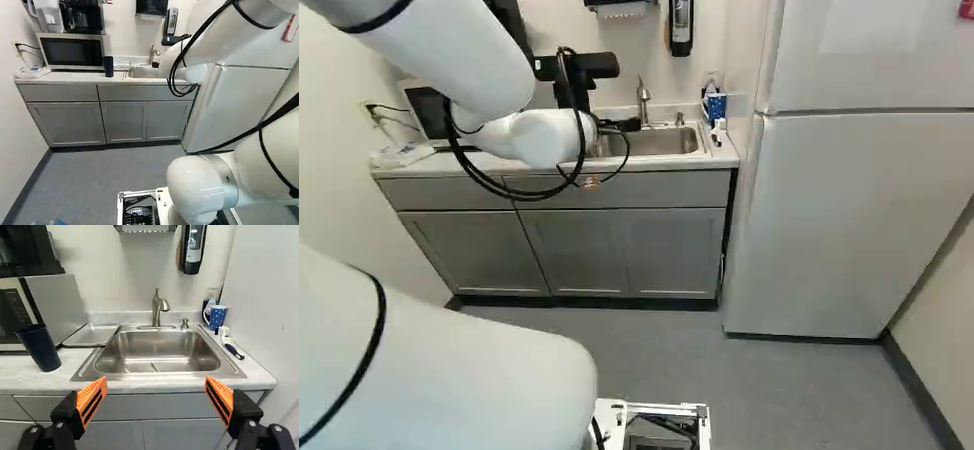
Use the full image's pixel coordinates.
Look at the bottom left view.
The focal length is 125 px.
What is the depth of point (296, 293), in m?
0.356
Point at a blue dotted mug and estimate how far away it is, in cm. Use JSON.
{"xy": [218, 316], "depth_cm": 73.8}
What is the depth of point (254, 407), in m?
0.113
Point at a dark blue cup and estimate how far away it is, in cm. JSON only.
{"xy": [40, 349], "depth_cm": 43.4}
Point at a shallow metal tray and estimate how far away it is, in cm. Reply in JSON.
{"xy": [90, 335], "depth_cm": 76.1}
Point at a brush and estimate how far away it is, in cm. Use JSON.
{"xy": [231, 346], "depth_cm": 58.5}
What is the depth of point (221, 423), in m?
0.551
